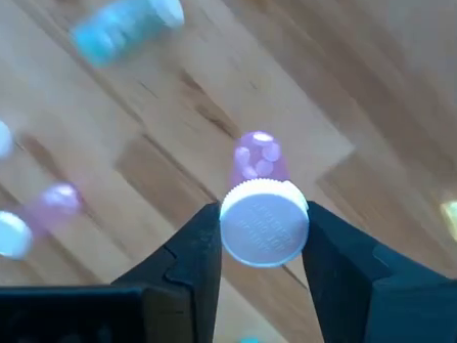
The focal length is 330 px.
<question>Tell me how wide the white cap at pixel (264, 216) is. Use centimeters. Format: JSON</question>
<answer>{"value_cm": 2.4}</answer>
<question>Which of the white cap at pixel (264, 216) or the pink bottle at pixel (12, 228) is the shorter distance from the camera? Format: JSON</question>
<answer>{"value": "white cap"}</answer>
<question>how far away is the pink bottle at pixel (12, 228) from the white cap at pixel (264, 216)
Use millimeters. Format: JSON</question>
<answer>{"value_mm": 175}</answer>
